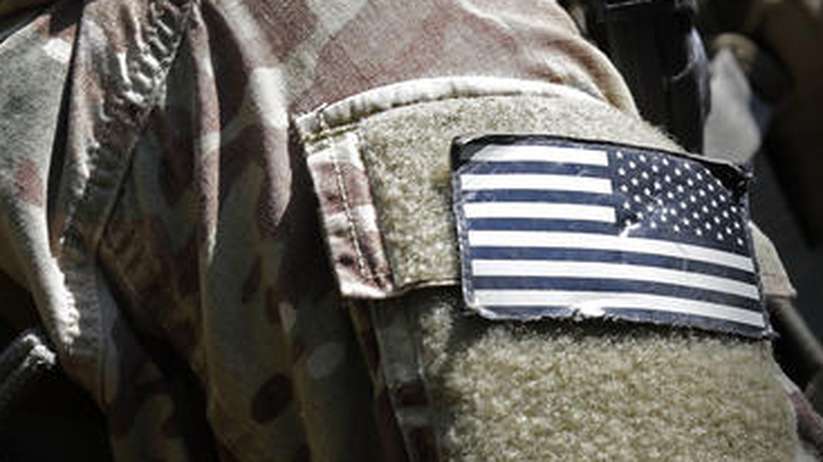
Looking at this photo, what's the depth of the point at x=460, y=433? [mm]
630
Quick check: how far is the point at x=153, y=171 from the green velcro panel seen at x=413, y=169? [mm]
76
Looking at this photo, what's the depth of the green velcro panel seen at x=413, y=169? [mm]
653
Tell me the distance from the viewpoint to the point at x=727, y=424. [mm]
654
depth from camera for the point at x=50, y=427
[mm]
705
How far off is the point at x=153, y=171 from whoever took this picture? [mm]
679
